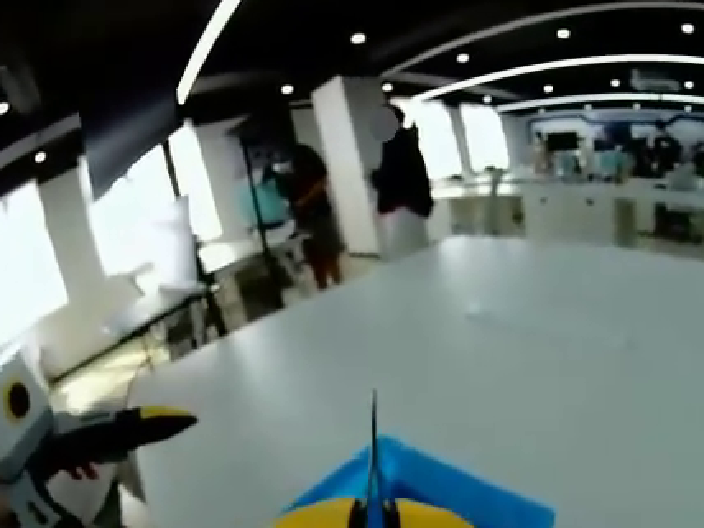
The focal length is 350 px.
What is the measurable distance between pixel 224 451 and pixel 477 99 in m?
6.25

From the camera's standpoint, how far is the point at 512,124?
546.0 centimetres

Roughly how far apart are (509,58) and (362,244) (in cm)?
316.8

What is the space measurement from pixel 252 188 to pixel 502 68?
3.89 m

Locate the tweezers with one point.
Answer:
(374, 448)

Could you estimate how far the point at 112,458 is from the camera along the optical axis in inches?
7.83

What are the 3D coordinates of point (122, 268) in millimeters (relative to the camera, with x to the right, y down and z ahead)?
(-2638, -64, 3422)

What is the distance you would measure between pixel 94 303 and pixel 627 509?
14.693 feet

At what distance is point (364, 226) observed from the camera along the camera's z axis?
4.05 meters

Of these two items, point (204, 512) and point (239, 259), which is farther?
point (239, 259)

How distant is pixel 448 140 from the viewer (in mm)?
5151

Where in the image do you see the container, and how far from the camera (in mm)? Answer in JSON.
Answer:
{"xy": [490, 517], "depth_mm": 193}

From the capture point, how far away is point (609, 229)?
6.212 feet

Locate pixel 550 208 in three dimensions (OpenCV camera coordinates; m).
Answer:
(1.416, -0.462, 2.238)

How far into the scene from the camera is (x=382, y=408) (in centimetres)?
39.9

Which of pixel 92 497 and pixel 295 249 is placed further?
pixel 295 249

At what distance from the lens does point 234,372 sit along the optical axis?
0.59m

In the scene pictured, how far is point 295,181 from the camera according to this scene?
2.44m
